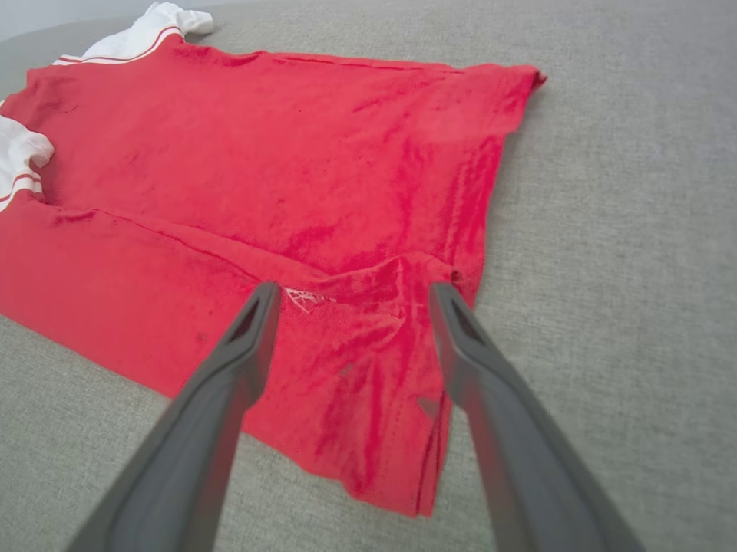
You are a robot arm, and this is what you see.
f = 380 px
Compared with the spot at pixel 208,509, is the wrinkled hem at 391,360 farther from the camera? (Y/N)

Y.

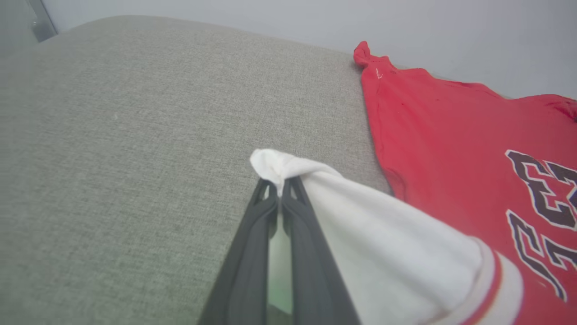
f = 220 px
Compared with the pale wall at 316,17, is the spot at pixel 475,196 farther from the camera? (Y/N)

N.

